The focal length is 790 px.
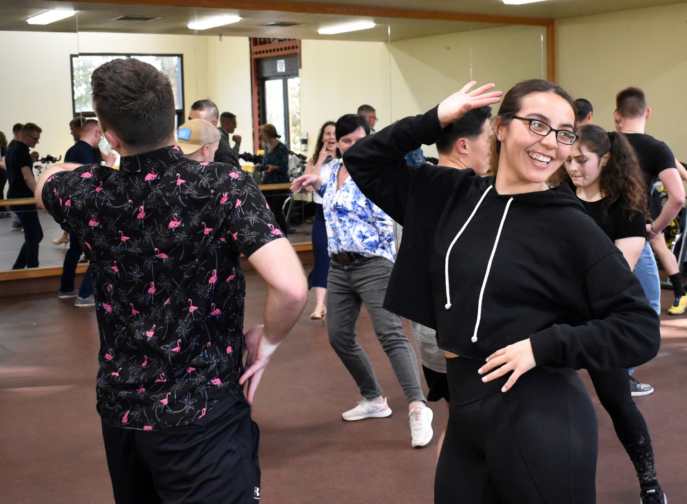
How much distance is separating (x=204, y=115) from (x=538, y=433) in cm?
468

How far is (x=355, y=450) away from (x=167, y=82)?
2355mm

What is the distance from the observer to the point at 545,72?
10617 mm

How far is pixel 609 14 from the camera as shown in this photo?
975cm

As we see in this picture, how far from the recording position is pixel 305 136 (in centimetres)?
988

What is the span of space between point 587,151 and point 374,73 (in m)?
7.00

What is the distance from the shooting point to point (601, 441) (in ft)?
11.9

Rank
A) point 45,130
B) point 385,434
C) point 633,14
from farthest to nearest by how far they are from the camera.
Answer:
point 633,14 → point 45,130 → point 385,434

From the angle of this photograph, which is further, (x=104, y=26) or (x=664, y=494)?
(x=104, y=26)

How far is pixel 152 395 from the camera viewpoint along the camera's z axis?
1662mm

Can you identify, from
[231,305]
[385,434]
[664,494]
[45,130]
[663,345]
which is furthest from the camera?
[45,130]

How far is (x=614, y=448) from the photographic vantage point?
11.6 feet

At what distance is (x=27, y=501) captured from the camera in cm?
319

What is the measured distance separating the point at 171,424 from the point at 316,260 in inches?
177

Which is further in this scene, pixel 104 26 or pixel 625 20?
pixel 625 20

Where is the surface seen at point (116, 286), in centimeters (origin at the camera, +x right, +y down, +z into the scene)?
(-49, 7, 170)

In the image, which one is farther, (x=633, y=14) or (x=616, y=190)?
(x=633, y=14)

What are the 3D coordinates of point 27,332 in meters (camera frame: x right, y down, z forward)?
(-2.49, 0.63, 6.22)

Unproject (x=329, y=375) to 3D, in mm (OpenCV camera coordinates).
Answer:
(-85, 748, 4773)

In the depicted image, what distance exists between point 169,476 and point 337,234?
2147 millimetres

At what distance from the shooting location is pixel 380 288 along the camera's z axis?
12.0 feet

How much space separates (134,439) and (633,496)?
84.3 inches

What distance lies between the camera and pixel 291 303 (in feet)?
5.55
